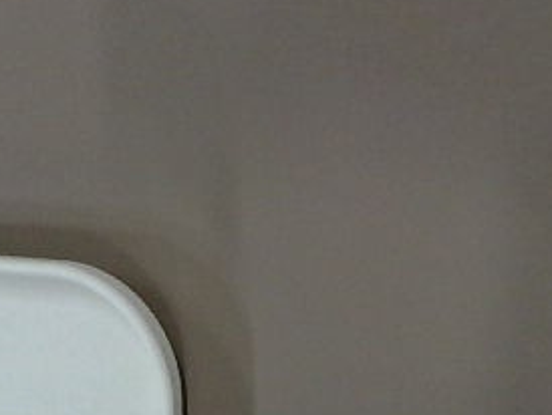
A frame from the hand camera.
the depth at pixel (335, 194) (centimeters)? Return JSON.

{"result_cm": 21.6}

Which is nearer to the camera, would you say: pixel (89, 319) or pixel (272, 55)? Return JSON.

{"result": "pixel (272, 55)"}

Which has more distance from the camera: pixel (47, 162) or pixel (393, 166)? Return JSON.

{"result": "pixel (47, 162)"}

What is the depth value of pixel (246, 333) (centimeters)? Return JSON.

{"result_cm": 23.5}

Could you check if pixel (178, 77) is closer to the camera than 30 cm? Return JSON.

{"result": true}

